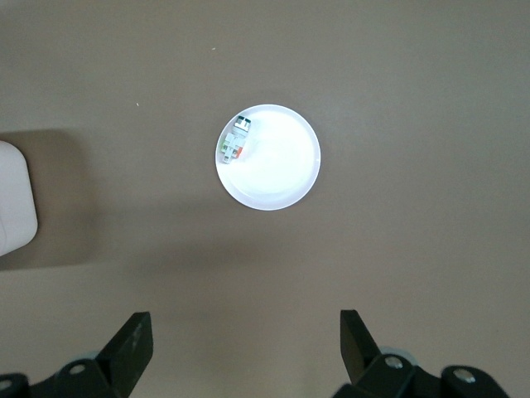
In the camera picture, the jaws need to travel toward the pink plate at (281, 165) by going up.
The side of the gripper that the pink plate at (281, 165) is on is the right.
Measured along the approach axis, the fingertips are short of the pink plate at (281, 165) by 42.6 centimetres.
